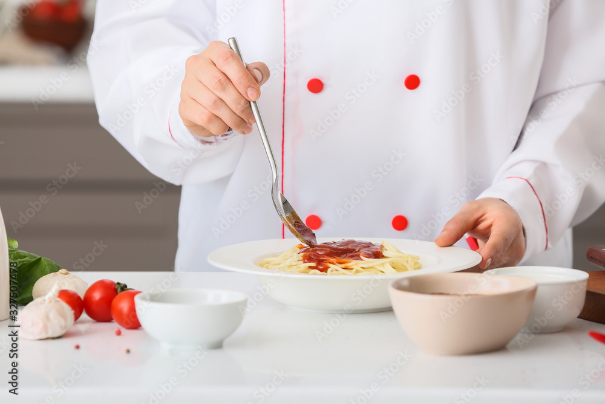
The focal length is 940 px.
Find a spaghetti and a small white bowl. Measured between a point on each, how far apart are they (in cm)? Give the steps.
Spaghetti: pixel (343, 259), depth ≈ 92.6 cm
Small white bowl: pixel (191, 315), depth ≈ 77.2 cm
Offset across the image ≈ 13.7 cm
Depth offset = 92.6 − 77.2 = 15.4 cm
Total distance = √(offset across the image² + depth offset²) = √(13.7² + 15.4²) = 20.6 cm
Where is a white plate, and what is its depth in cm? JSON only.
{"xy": [336, 286], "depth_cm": 85.6}
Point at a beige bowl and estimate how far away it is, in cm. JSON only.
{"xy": [461, 310], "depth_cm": 75.1}
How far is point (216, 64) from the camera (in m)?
0.99
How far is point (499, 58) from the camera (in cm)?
118.4
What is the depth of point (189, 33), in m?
1.29
